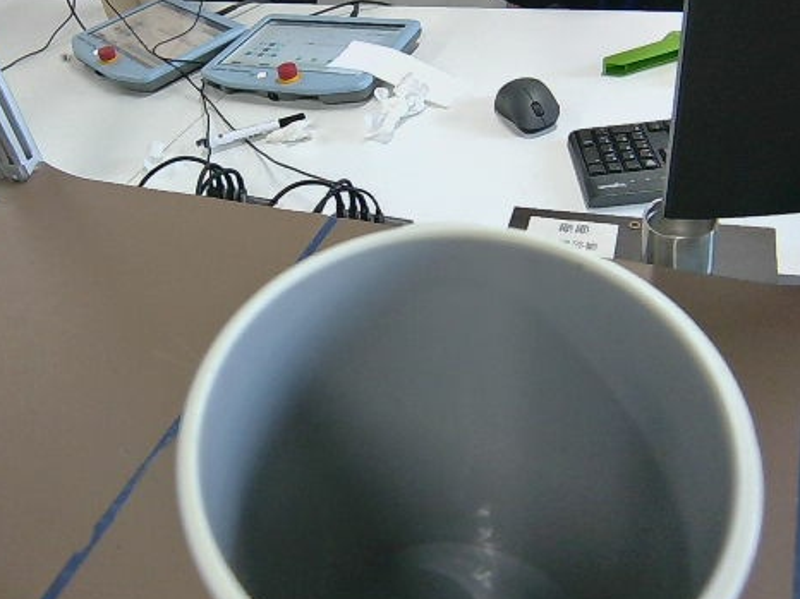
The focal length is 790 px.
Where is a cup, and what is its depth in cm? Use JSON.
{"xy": [454, 423], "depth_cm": 15.8}
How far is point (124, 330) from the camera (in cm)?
66.4
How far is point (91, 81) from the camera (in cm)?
132.6
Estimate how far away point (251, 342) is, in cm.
12.8
